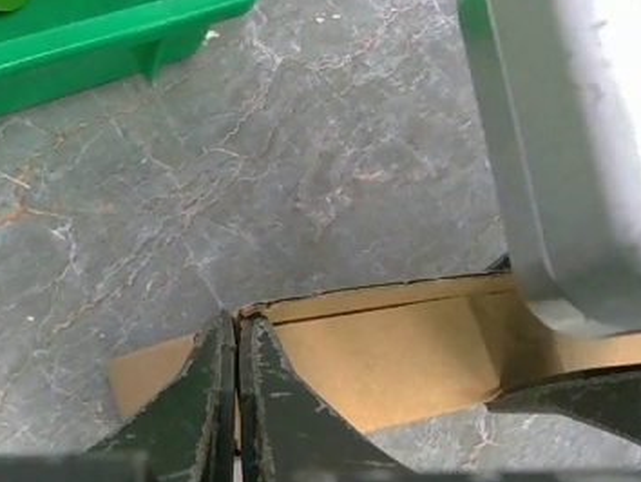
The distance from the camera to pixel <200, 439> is 8.4 cm.
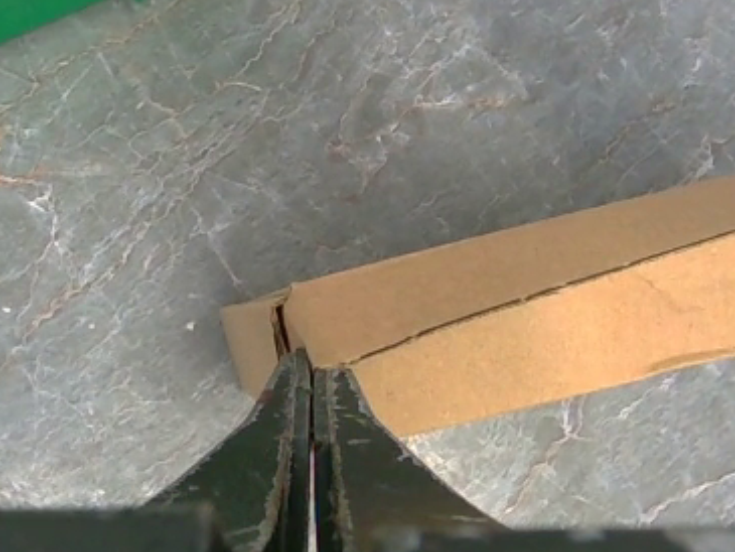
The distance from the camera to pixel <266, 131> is 29.6 cm.
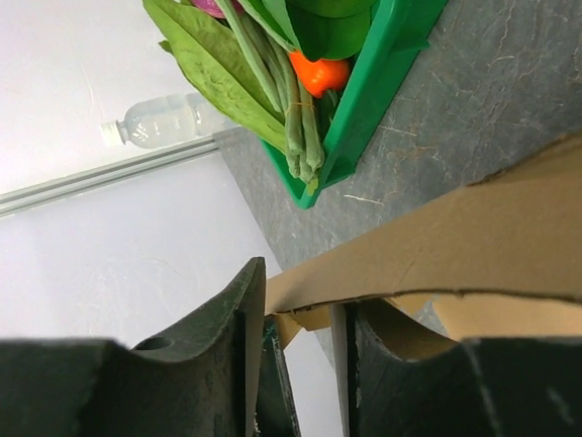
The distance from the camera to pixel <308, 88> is 34.1 cm.
